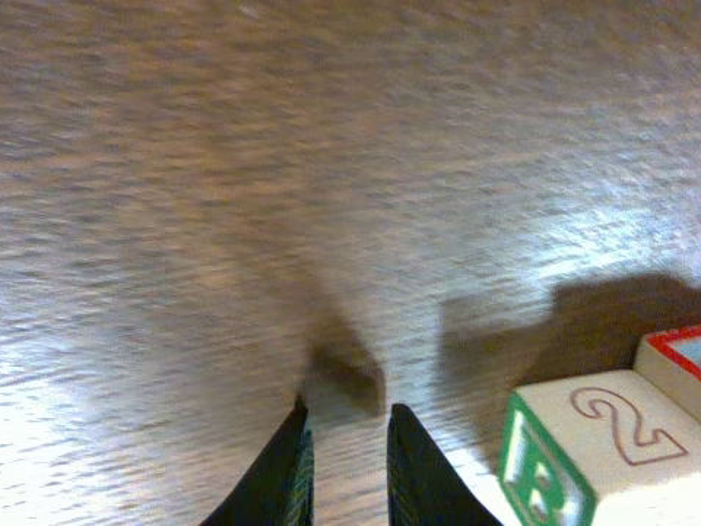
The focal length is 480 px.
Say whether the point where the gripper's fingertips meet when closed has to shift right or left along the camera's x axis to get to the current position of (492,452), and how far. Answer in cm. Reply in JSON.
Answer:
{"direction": "right", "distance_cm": 3.4}

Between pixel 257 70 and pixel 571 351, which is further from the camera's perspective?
pixel 571 351

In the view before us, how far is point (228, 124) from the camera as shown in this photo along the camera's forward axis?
71mm

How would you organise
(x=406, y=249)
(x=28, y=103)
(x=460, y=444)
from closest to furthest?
(x=28, y=103)
(x=406, y=249)
(x=460, y=444)

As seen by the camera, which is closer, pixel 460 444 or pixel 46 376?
pixel 46 376

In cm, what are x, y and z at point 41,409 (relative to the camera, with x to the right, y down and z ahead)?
(-5.5, 2.6, 8.3)

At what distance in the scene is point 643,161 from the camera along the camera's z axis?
0.290 feet

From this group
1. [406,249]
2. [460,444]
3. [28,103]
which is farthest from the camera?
[460,444]

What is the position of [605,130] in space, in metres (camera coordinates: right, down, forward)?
(0.046, -0.024, 0.084)

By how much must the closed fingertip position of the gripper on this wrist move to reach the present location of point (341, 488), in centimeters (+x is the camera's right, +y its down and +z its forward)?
(-0.2, 1.7, 1.1)

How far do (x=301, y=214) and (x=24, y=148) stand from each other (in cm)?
4.1

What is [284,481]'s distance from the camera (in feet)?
0.22

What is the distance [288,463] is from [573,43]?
0.08m

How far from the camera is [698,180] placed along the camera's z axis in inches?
3.65

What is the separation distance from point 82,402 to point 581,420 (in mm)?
94

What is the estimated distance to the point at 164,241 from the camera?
76mm

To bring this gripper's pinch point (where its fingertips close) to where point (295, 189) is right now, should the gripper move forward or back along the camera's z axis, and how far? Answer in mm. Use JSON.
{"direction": "back", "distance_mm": 18}

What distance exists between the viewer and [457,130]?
7.9 centimetres

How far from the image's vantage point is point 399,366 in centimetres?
9.6

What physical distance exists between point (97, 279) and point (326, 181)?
40 millimetres

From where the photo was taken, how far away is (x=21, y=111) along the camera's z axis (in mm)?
65

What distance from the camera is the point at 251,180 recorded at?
75 mm

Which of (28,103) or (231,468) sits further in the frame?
(231,468)

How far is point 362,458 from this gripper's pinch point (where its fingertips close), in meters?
0.01

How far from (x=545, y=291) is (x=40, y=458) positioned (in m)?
0.10

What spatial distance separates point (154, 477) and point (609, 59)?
11.4cm

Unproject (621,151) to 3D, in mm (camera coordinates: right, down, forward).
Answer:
(50, -21, 87)
